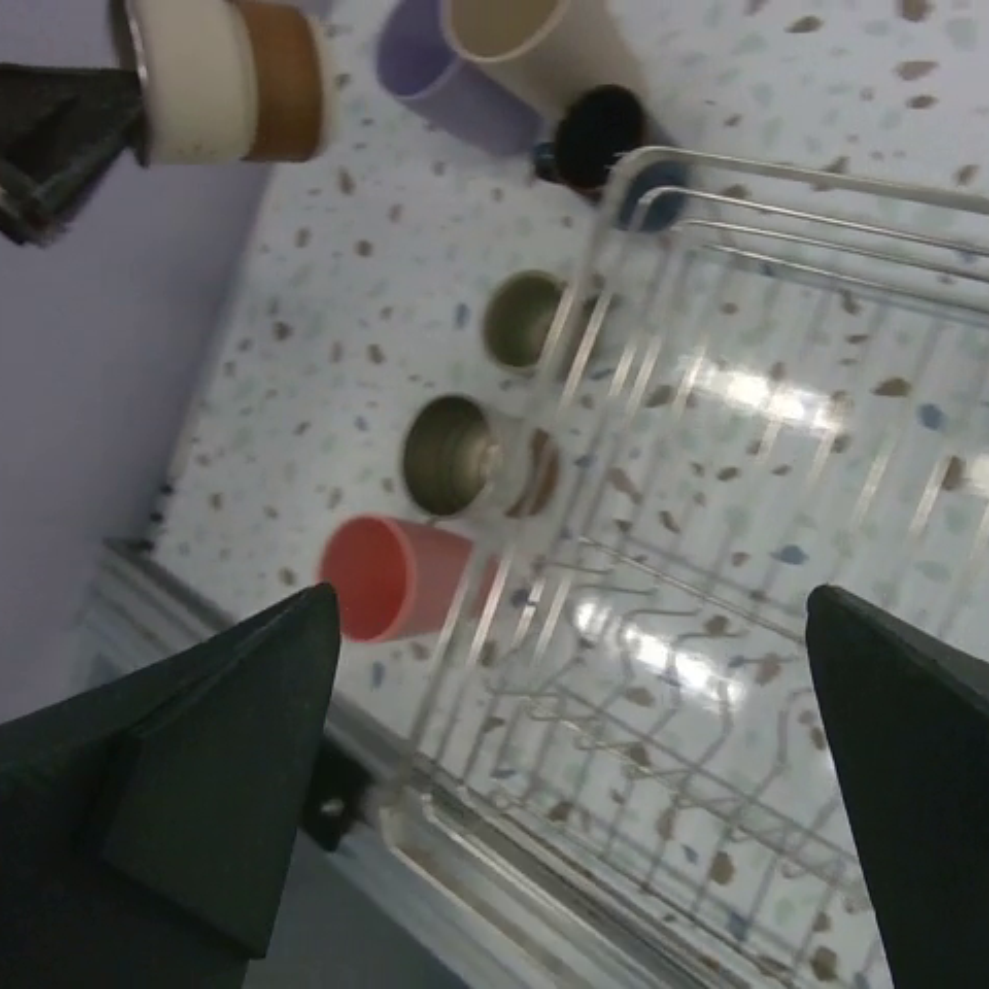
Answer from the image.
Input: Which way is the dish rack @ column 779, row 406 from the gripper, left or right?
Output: Right
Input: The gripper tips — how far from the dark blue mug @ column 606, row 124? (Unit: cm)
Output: 40.6 centimetres
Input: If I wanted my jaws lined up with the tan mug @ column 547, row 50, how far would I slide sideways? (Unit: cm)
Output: Left: 1.7 centimetres
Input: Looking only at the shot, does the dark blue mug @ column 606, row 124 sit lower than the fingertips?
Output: No
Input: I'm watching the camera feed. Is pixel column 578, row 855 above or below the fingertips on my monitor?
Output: Below
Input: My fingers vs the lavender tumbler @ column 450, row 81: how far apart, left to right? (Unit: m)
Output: Left: 0.077 metres
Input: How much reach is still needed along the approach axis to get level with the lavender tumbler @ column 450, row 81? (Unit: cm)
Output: 42.8 centimetres
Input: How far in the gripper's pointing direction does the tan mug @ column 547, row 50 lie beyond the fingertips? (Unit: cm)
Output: 38.7 centimetres
